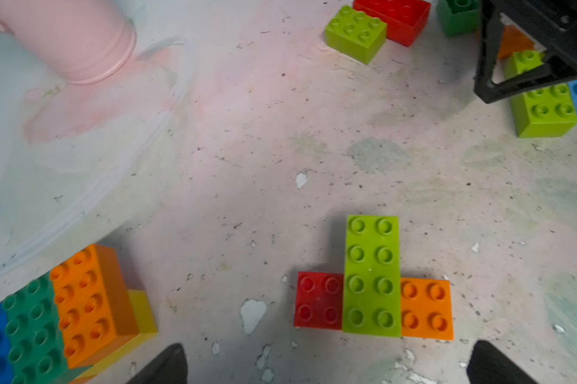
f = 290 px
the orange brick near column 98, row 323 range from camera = 173 mm
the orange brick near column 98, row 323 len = 64 mm
